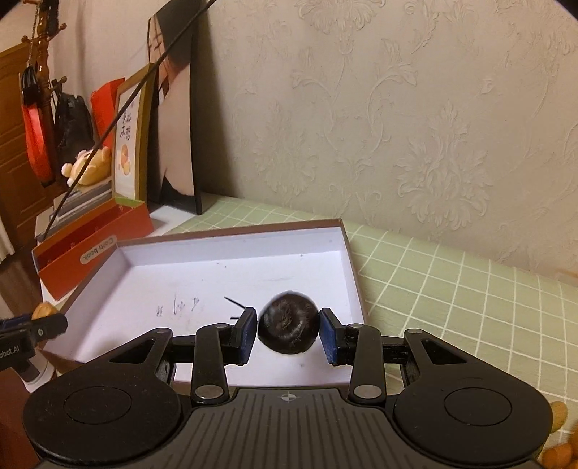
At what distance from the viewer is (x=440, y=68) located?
0.224 metres

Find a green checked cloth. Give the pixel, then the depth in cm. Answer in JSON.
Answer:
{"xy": [452, 281], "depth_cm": 26.0}

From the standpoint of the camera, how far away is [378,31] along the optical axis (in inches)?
9.40

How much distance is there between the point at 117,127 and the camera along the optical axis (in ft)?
1.923

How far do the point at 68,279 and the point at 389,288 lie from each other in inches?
18.57

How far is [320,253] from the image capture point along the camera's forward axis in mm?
335

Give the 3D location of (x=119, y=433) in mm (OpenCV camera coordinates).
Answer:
(-34, 37, 37)

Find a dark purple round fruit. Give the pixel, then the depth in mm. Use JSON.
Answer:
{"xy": [289, 323], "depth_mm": 121}

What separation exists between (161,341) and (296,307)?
0.064 metres

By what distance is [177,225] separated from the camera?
18.75 inches

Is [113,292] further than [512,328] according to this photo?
Yes

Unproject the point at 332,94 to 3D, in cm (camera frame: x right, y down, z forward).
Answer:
(6.2, -21.7, 32.9)

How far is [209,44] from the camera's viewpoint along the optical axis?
39.1cm

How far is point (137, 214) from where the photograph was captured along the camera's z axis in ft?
1.417

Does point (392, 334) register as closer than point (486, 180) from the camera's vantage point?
Yes

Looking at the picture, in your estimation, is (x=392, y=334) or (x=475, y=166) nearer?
(x=392, y=334)

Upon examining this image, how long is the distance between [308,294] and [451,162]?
0.240 metres

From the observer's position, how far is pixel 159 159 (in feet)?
1.747

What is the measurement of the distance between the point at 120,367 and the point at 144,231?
456 mm
